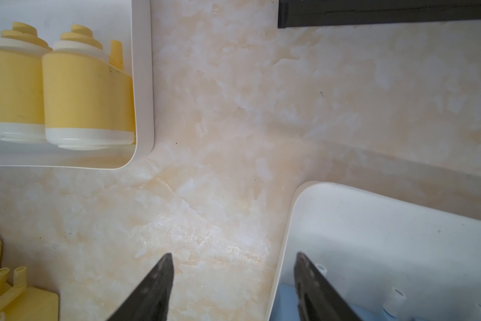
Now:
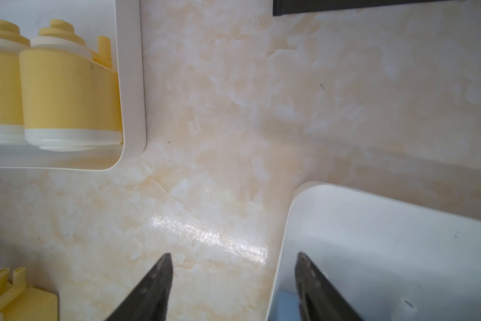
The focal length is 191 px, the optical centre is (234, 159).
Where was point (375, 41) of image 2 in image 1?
[370, 54]
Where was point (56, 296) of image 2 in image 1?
[57, 295]
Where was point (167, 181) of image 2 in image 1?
[173, 180]
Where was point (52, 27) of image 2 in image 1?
[73, 32]
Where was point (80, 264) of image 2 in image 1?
[83, 262]
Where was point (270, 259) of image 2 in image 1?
[272, 254]
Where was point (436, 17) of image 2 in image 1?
[422, 36]
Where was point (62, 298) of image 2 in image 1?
[63, 298]
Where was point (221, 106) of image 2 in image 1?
[228, 110]
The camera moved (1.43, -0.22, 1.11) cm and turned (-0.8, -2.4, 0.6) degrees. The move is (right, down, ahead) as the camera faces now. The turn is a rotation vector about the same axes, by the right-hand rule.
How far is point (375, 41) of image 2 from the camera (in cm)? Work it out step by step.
Same point in image 1: (370, 54)
Lens distortion: small, but non-square pixels can throw off triangulation
Depth by eye ≈ 16.2 cm
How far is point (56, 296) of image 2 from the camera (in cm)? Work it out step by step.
Same point in image 1: (57, 295)
Lens distortion: small, but non-square pixels can throw off triangulation
Depth by eye ≈ 24.9 cm
